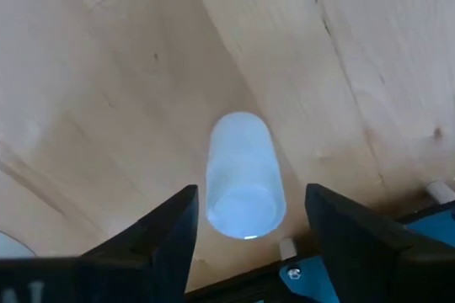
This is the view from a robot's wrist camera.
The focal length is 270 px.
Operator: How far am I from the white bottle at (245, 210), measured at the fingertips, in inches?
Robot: 0.3 in
